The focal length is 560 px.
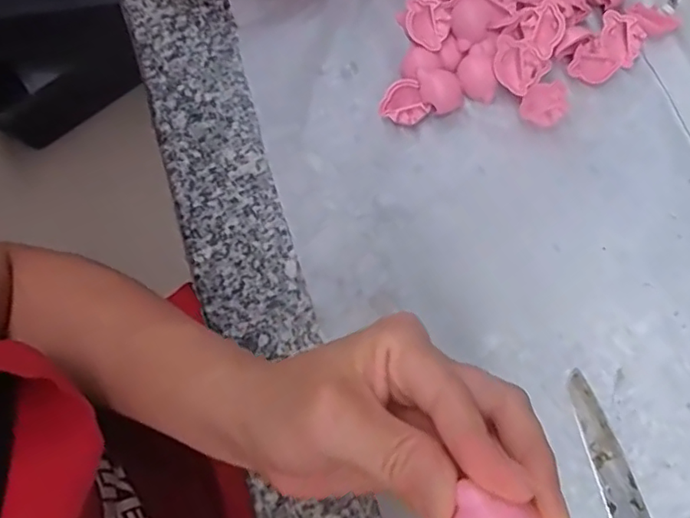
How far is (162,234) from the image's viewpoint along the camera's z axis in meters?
1.59

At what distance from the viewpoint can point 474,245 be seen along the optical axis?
33.4 cm

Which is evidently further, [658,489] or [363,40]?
[363,40]

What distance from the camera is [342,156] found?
1.183 ft

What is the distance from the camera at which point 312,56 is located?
370mm

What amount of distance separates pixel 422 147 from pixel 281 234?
0.10 m

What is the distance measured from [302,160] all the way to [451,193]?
0.323 ft

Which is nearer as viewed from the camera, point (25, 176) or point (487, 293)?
point (487, 293)

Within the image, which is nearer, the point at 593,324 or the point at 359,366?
the point at 359,366

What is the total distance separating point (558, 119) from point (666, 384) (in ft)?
0.57

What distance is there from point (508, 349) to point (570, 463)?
0.229 feet

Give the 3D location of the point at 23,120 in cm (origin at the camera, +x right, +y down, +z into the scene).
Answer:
(-62.4, -28.0, 120.3)

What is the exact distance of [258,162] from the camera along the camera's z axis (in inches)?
14.57

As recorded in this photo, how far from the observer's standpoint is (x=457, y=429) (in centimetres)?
18.5

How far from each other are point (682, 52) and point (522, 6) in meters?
0.12

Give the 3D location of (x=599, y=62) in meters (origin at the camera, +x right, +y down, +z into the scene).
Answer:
(0.169, -0.131, 0.338)

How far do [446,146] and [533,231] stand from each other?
0.258 feet

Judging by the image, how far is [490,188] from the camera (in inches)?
13.22

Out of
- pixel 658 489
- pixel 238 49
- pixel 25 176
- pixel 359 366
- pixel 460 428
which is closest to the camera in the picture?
pixel 460 428

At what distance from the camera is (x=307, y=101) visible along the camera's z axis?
0.37m

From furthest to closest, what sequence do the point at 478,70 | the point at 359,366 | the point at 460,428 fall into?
the point at 478,70, the point at 359,366, the point at 460,428

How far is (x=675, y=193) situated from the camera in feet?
1.04

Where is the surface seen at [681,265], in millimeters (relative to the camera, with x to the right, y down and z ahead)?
(204, 5, 313)
